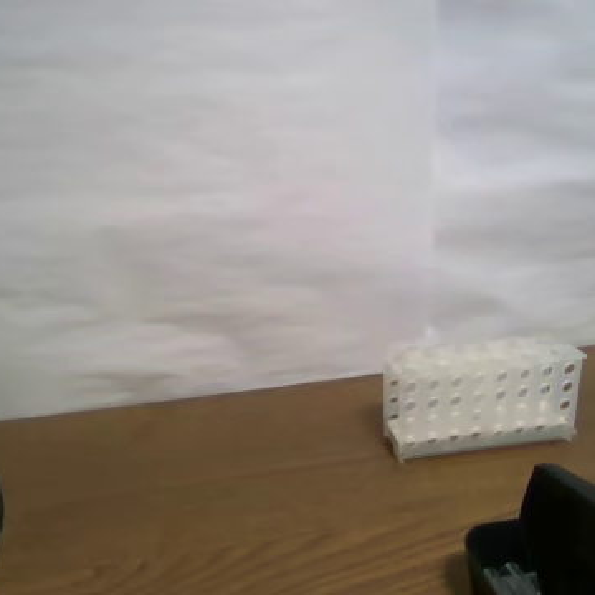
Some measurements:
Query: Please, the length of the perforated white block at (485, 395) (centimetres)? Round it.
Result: Looks like 19 centimetres.
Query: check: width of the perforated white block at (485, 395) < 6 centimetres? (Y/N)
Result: N
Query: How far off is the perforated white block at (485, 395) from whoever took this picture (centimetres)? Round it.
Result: About 51 centimetres.
